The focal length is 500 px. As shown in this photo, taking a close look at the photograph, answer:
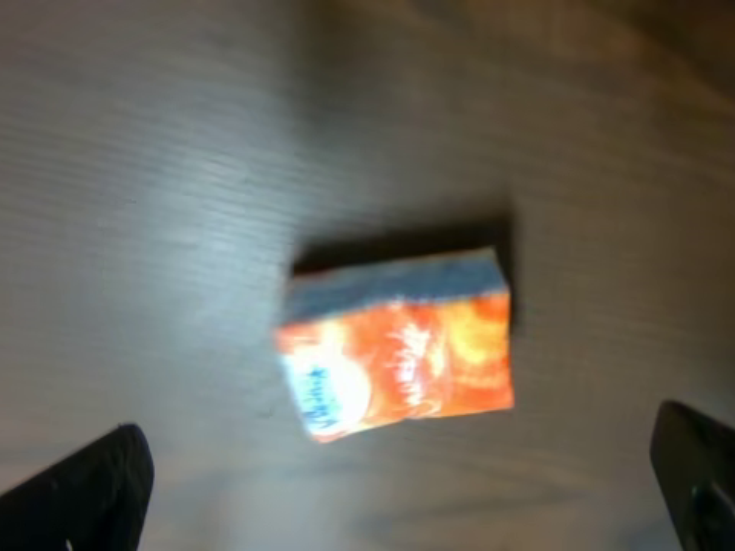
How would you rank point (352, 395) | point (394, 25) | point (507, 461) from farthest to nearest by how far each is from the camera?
point (507, 461)
point (352, 395)
point (394, 25)

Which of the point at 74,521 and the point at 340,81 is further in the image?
the point at 340,81

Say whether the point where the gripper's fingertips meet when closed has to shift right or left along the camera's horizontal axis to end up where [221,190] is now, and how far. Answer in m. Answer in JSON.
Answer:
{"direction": "left", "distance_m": 0.051}

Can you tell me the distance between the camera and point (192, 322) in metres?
0.189

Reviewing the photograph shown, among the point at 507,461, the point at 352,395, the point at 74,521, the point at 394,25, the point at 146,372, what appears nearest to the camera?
the point at 74,521

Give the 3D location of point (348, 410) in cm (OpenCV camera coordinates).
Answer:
(-0.6, 4.5, 16.4)

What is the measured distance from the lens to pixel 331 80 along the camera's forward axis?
146 millimetres

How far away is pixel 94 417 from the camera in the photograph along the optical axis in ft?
0.699

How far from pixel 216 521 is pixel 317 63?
0.728 ft

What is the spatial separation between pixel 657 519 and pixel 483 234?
0.671 feet

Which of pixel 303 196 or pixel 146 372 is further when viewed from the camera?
pixel 146 372

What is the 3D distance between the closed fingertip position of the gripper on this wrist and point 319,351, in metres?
0.065

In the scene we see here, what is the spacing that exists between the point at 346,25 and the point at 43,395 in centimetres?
18.7

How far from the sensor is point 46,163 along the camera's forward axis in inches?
6.21

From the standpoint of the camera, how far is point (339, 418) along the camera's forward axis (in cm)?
16.5

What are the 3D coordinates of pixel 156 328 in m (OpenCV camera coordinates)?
(-0.079, 0.020, 0.190)

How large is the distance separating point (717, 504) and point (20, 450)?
10.14 inches

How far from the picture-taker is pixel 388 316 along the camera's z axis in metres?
0.152

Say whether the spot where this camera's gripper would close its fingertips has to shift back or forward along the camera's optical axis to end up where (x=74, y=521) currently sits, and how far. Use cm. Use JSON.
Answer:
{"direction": "back", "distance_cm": 1.9}

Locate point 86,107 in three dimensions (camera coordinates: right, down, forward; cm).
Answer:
(-8.3, -5.0, 15.0)

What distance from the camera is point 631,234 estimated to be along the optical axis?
0.566 feet

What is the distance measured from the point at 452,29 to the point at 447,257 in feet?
0.230

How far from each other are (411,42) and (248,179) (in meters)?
0.065

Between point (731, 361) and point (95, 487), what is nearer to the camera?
point (95, 487)

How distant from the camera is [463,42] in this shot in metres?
0.141

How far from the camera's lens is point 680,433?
0.084 m

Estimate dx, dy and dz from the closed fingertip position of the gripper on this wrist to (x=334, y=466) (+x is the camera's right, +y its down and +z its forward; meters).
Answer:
(-0.019, 0.054, 0.136)
